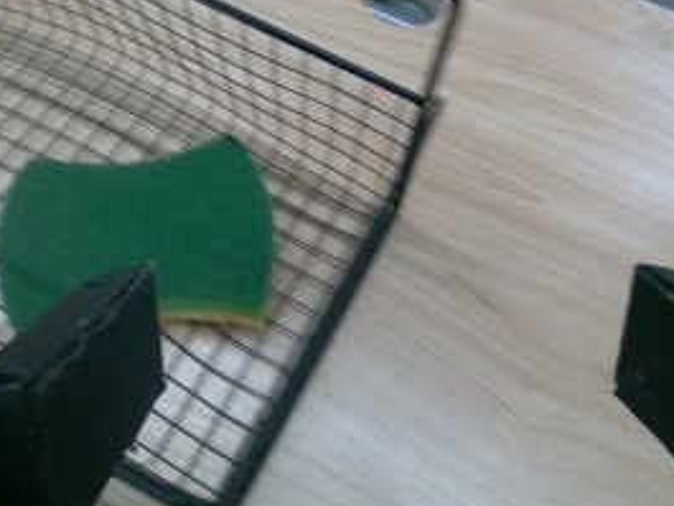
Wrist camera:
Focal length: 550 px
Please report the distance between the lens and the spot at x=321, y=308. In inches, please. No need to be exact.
9

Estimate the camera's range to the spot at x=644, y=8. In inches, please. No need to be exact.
13

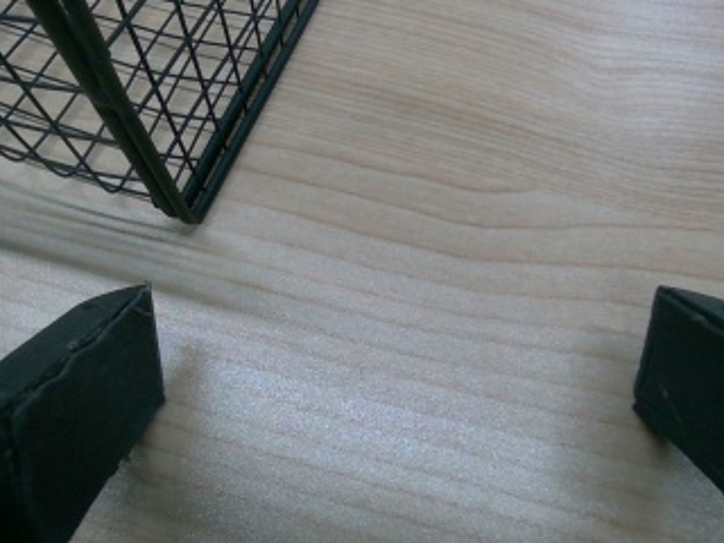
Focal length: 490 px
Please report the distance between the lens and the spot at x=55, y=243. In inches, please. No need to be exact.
4

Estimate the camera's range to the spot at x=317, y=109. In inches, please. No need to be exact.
5

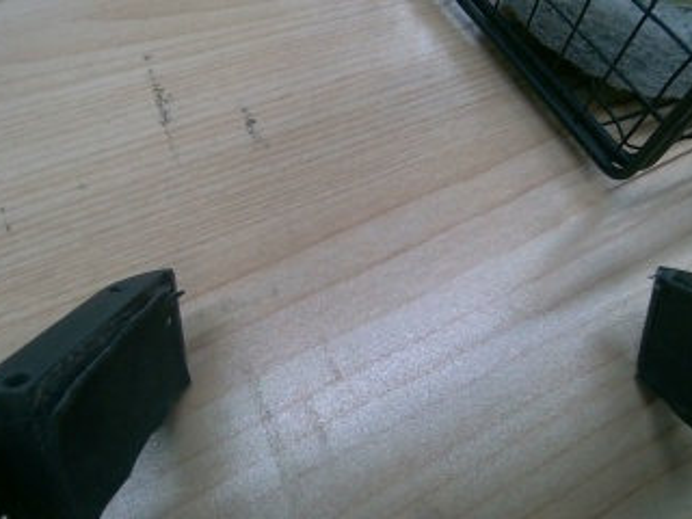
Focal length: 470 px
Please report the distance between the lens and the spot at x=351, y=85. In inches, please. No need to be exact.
5

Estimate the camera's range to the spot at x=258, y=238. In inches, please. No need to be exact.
4

